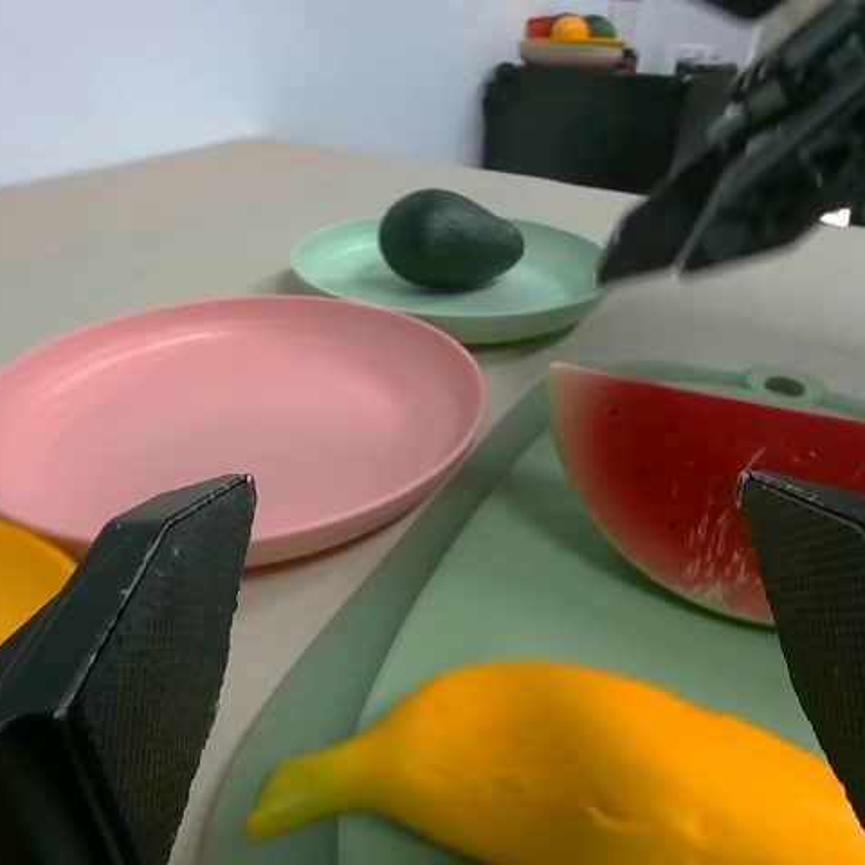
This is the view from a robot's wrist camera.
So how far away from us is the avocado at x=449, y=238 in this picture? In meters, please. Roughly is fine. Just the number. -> 0.37
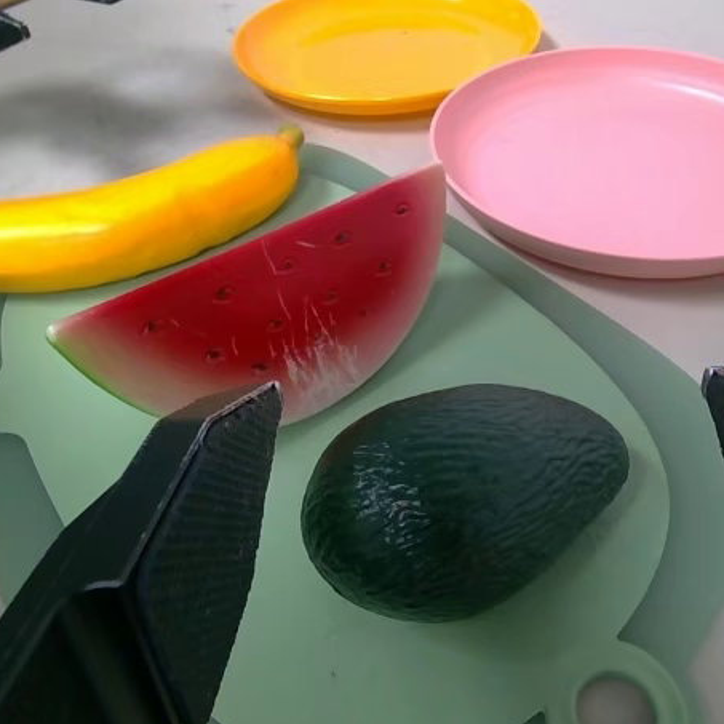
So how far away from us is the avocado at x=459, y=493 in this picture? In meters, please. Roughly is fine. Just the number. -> 0.14
